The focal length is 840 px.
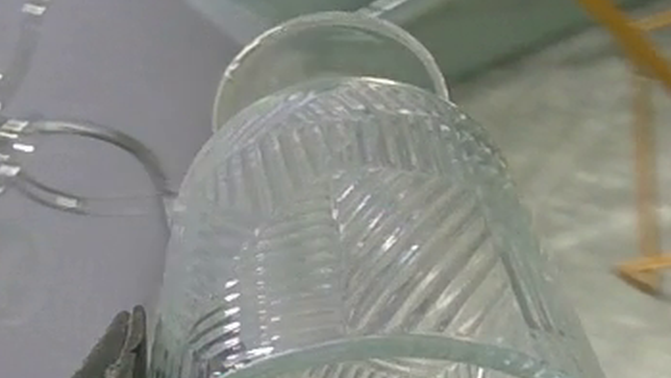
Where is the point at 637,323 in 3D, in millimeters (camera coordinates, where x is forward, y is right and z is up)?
(511, 172, -79)

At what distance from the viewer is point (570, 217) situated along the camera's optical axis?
0.568 metres

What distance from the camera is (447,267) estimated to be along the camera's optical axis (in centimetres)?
11.7

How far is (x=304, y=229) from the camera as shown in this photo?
120mm

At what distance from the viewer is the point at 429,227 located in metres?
0.122

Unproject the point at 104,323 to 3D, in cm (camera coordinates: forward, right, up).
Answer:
(84.1, -24.2, -14.1)

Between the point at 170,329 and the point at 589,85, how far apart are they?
52.1 cm

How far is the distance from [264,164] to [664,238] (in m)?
0.438

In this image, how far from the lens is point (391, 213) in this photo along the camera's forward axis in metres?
0.123

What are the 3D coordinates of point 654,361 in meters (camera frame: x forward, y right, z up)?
(0.496, 0.177, -0.098)

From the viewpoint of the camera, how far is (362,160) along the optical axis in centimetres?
13.1

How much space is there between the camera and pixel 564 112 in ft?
1.968

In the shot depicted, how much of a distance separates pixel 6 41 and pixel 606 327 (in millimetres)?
546

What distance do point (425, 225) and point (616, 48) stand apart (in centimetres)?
51.0

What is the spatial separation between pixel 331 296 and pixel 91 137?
0.727 metres

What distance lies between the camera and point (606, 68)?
591mm

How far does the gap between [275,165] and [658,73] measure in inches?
13.82

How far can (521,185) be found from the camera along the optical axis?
60.2 centimetres
